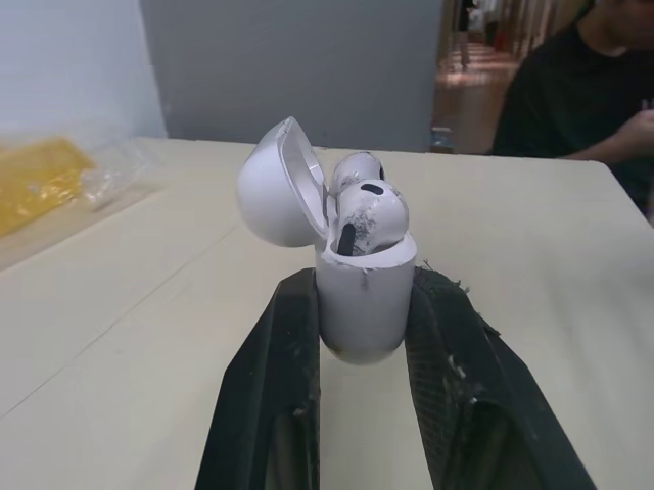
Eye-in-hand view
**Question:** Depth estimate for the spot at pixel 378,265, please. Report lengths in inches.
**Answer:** 2.8 inches

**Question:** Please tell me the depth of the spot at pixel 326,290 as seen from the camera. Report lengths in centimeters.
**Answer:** 7.8 centimeters

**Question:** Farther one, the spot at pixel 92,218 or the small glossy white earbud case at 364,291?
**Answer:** The spot at pixel 92,218

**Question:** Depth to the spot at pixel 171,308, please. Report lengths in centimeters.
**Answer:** 29.4 centimeters

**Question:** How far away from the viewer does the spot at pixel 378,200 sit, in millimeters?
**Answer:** 74 millimeters

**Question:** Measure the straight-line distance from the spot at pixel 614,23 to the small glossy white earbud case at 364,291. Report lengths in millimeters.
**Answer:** 1037 millimeters

